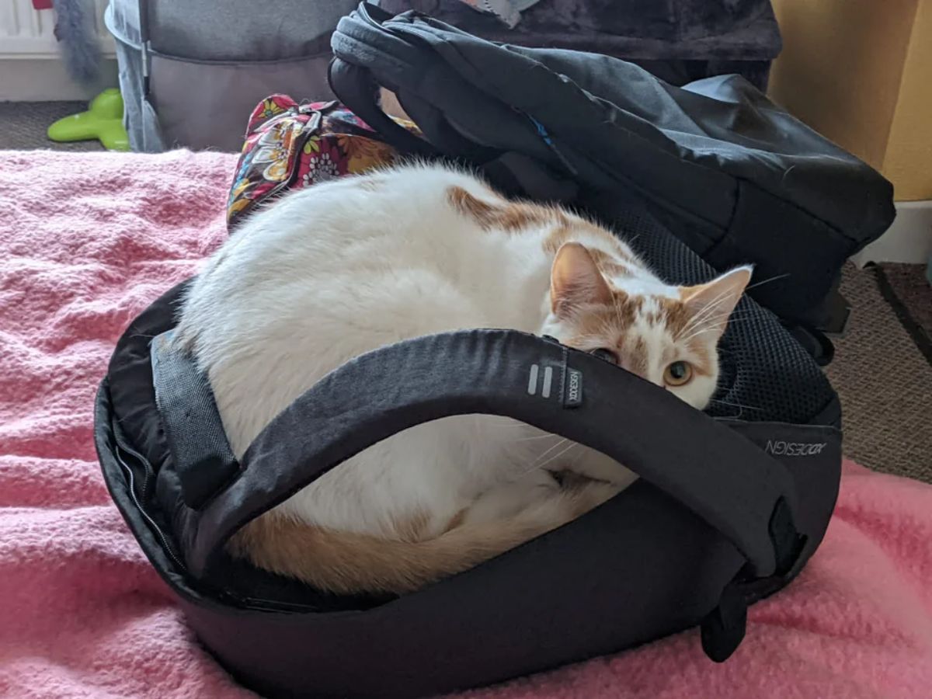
Q1. Judging by the image, how wide do you think the cat seen at 414,290 is in metres?
A1. 0.29 m

Q2. Say which is more distant from the camera: the green plastic toy seen at 95,123 or the cat seen at 414,290.
A2. The green plastic toy

